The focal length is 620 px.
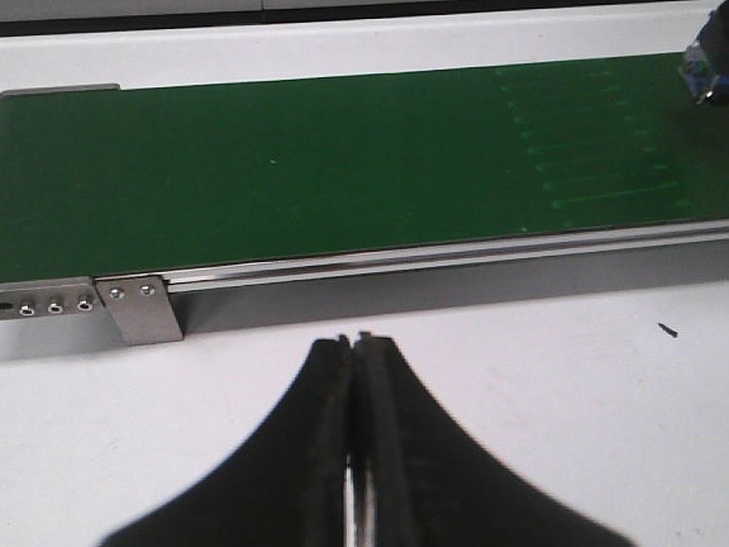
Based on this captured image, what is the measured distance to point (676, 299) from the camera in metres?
0.41

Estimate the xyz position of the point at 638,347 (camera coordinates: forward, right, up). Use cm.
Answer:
(39.0, 16.8, -4.5)

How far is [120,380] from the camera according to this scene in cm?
36.4

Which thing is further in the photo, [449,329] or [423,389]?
[449,329]

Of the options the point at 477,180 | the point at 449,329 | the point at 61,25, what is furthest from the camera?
the point at 61,25

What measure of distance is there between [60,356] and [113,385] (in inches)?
1.57

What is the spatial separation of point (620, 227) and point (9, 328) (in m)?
0.36

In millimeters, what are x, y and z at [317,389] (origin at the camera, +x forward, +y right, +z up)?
(99, -8, -18)

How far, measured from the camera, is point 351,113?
1.303 feet

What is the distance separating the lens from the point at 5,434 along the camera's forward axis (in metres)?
0.34

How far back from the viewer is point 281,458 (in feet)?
0.26

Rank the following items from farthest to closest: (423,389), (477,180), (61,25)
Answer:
(61,25) > (477,180) > (423,389)

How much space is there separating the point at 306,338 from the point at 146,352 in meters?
0.10

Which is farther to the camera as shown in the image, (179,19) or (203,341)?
(179,19)

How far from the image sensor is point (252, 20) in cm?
56.5

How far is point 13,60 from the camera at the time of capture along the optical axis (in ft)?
1.71

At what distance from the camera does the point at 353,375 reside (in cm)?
11.2

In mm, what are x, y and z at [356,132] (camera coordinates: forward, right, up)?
(388, -5, 89)

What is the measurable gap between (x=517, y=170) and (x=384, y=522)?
327mm

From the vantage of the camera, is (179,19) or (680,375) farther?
(179,19)

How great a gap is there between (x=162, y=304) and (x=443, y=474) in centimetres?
29.5

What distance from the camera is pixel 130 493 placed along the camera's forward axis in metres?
0.33

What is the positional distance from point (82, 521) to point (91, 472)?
2.4cm
